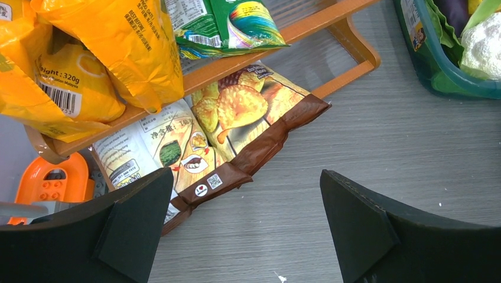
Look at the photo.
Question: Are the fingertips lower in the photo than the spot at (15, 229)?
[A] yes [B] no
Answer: B

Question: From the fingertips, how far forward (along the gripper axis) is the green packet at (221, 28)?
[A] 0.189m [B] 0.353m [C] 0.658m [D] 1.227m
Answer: A

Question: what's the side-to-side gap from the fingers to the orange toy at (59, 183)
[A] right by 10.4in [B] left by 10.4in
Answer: B

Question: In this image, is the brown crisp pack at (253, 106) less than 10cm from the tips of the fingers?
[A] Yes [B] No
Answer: B

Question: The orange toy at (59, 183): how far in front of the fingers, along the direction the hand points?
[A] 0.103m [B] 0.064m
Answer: A

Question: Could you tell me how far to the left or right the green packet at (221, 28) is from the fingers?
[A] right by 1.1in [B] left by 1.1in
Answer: B

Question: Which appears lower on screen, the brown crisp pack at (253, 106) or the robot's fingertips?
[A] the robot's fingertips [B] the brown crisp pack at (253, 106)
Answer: A

